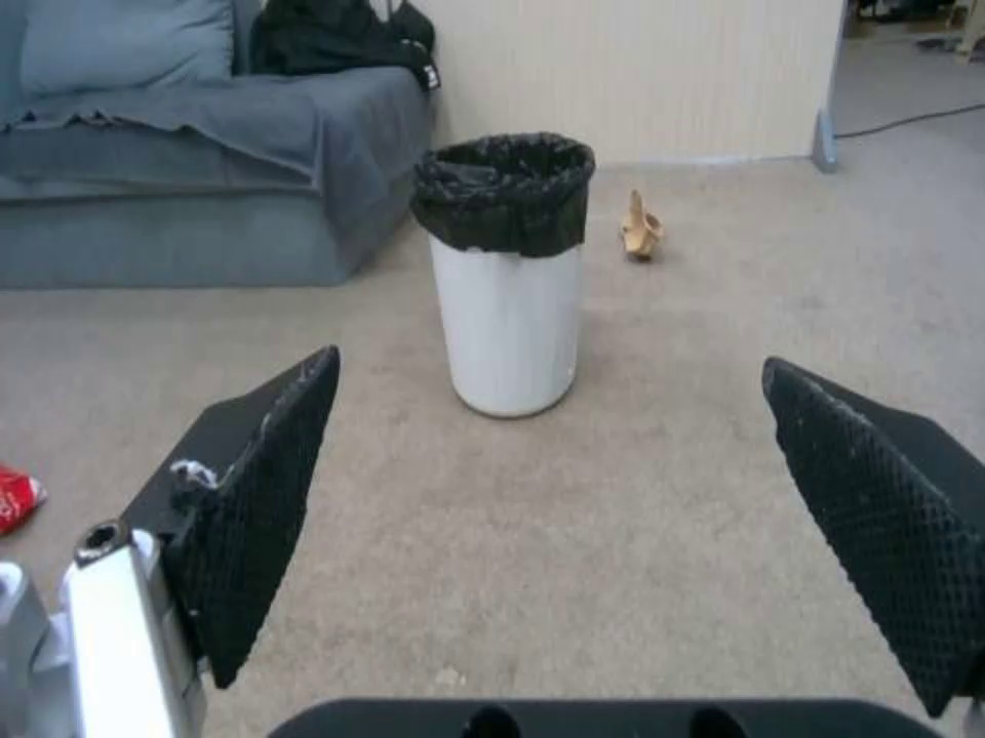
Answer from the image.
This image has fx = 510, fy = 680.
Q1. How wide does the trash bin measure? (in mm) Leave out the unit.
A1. 199

